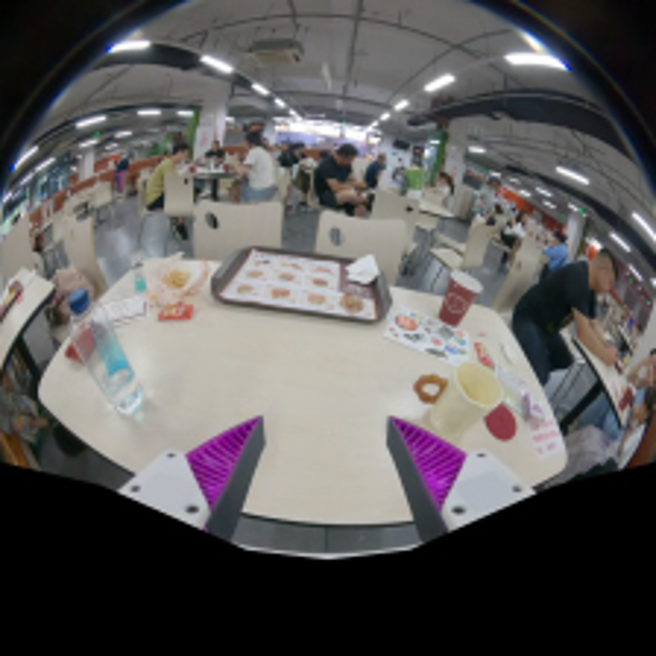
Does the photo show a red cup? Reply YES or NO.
YES
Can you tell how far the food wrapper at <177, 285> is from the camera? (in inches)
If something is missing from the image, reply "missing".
Looks like 19.4 inches.
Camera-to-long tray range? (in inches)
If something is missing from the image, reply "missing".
About 24.4 inches.
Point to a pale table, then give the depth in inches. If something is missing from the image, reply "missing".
<294, 382>, 16.0 inches
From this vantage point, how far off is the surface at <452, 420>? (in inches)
Roughly 13.1 inches.
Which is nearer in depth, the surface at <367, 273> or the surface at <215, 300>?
That would be the surface at <215, 300>.
